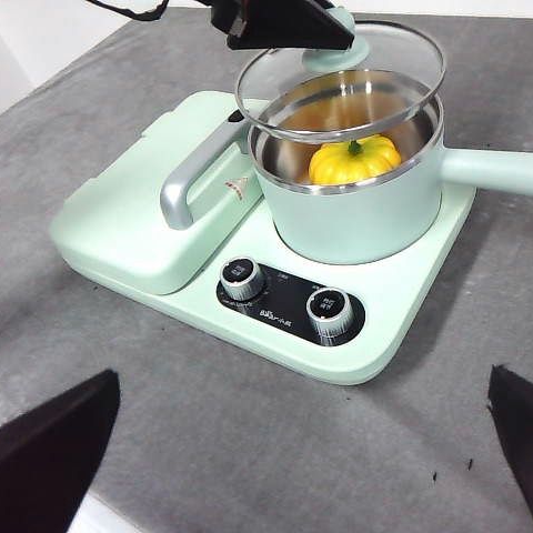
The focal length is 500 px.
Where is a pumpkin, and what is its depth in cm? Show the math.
Pixel: (353, 161)
Edges: (309, 169), (398, 152)
Span in pixels = sqrt((398 - 309)**2 + (169 - 152)**2) = 91 px
Actual span ~ 7.9 cm
Distance = focal length * actual span / span in pixels = 500 * 7.9 / 91 = 43.4 cm
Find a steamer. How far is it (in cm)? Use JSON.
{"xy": [350, 222], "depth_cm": 37.9}
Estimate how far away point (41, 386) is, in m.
0.470
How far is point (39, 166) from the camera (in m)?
0.733
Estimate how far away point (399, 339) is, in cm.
37.9
